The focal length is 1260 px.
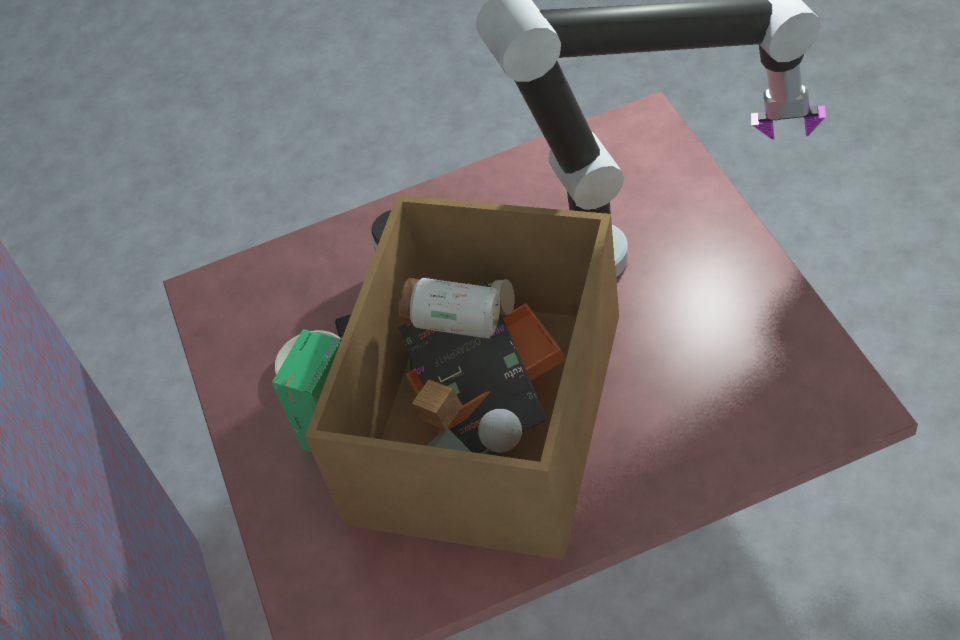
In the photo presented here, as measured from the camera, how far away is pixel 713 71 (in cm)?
322.7

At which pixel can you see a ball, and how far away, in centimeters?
(500, 430), 160.8 centimeters

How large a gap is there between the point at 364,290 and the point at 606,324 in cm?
34.0

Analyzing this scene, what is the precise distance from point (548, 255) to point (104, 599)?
743 mm

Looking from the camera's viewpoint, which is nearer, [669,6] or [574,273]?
[669,6]

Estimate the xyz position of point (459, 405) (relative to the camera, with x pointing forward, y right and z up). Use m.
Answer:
(1.626, -0.027, -0.111)

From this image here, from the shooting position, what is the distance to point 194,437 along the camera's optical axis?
2.74 m

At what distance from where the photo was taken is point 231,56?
3.54 m

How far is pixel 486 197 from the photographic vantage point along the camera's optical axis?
2.02 metres

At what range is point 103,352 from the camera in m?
2.92

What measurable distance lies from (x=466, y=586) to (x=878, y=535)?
1096 mm

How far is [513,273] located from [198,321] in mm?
508

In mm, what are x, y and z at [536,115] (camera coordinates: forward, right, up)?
(1627, 73, 265)

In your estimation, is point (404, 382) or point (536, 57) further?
point (404, 382)

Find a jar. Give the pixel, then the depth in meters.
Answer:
[450, 307], 1.623 meters

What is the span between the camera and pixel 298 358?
1655 mm

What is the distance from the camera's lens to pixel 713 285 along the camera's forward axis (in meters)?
1.84

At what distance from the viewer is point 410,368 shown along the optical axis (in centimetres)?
178.5

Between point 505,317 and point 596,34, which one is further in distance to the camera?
point 505,317
